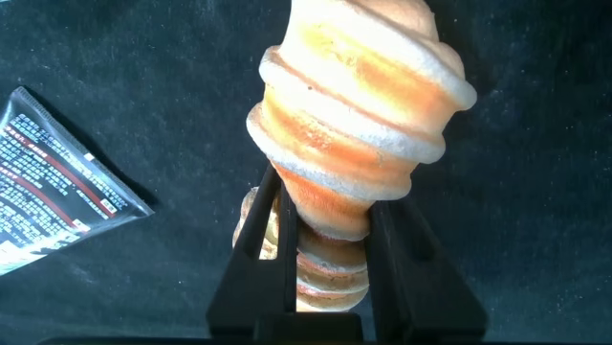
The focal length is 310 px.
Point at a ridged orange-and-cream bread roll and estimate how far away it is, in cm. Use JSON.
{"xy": [368, 89], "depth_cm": 7.6}
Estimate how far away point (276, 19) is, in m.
0.095
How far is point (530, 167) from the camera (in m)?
0.112
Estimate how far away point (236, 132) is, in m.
0.124
